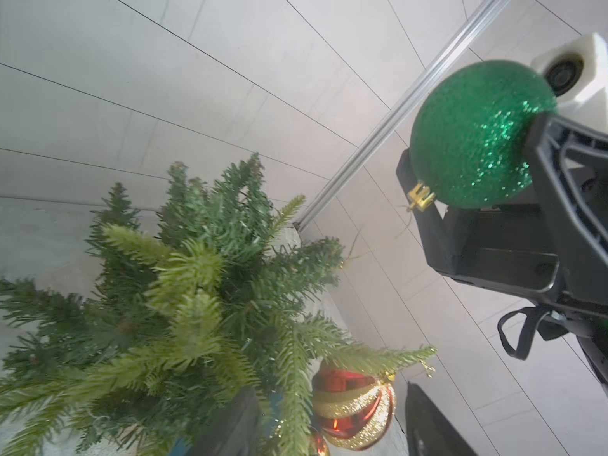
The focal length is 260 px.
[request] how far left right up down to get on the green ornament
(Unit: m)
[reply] The in-plane displacement between the gripper axis and the green ornament amounts to 0.053 m to the right and 0.084 m up.
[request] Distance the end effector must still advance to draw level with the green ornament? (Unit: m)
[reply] Ignoring sideways offset, the green ornament is ahead of the fingertips along the approach axis by 0.044 m.
